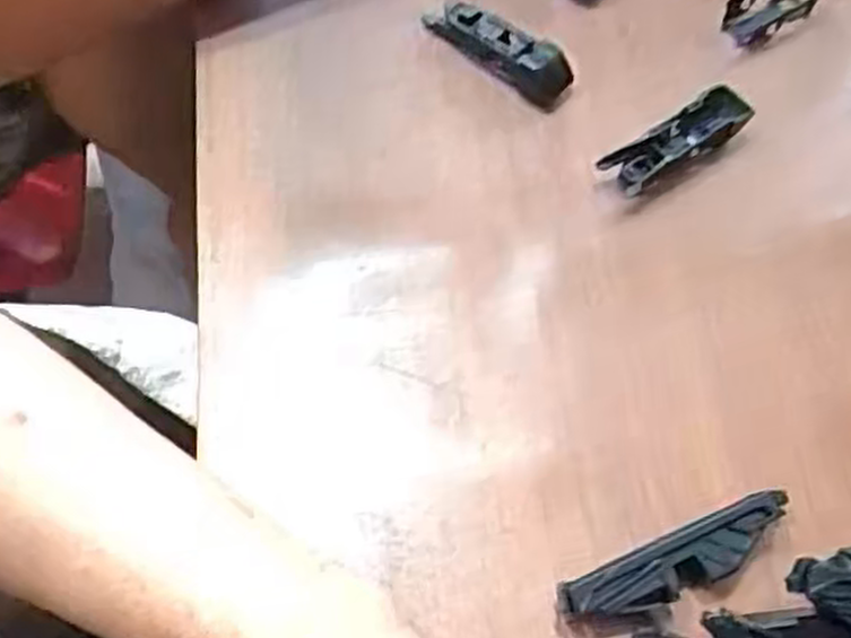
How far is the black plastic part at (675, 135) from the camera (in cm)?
36.1
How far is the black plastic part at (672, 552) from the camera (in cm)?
28.7
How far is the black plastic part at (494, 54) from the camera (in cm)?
37.6
